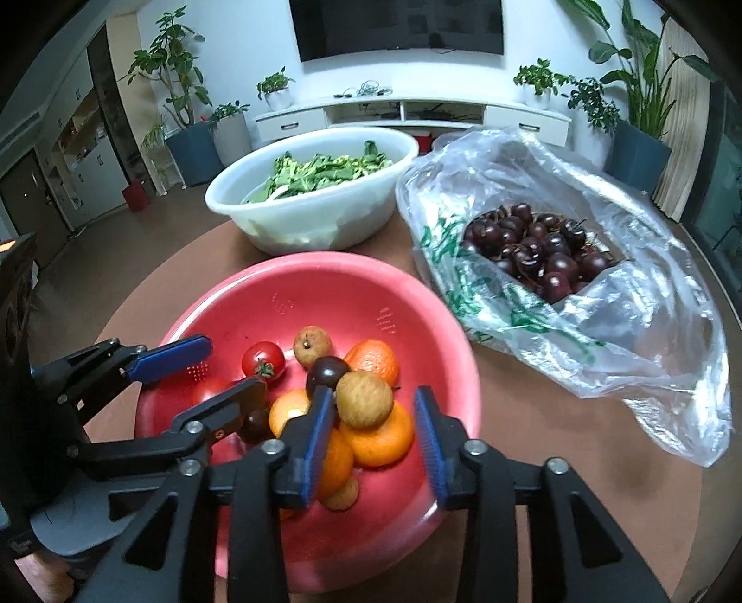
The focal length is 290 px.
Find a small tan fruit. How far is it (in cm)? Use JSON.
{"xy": [364, 398], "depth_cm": 12.6}
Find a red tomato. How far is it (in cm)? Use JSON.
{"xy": [212, 386], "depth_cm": 15.2}
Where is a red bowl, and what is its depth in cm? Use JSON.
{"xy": [359, 298], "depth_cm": 18.0}
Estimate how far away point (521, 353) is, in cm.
14.4
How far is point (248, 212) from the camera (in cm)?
20.7
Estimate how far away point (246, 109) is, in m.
1.538
